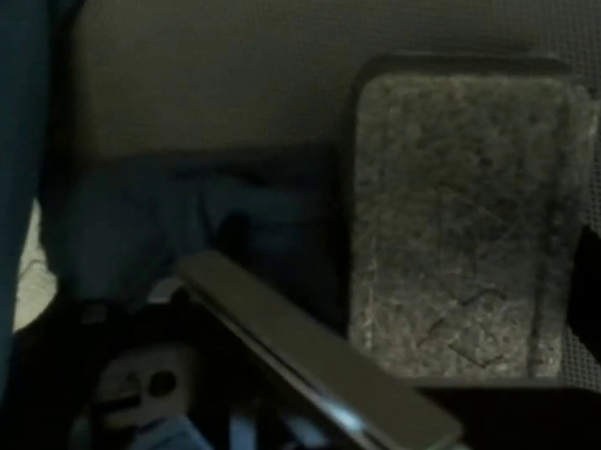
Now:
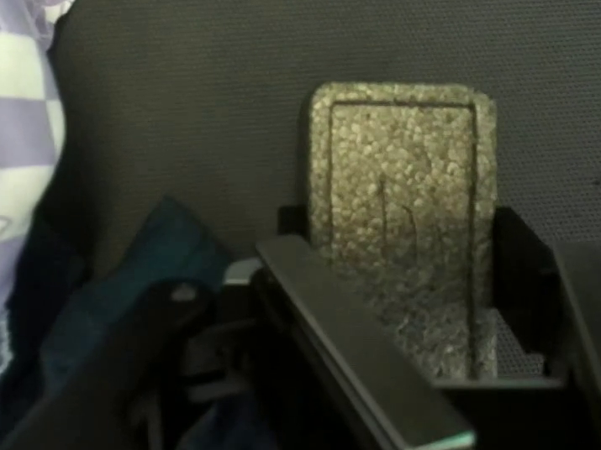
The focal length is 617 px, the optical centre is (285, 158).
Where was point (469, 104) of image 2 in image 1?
moved
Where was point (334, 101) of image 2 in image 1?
moved
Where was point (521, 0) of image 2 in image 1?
out of view
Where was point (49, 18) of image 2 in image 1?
out of view
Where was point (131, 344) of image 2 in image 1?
on the gripper
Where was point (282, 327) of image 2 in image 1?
on the gripper
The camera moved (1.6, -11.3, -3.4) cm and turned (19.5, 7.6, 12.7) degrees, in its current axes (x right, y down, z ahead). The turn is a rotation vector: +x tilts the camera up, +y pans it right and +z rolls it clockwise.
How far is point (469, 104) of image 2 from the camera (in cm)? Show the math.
Same point in image 1: it moved, so can't triangulate
Estimated depth ≈ 16.3 cm
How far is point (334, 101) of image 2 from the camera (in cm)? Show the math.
Same point in image 1: it moved, so can't triangulate
Estimated depth ≈ 16.1 cm
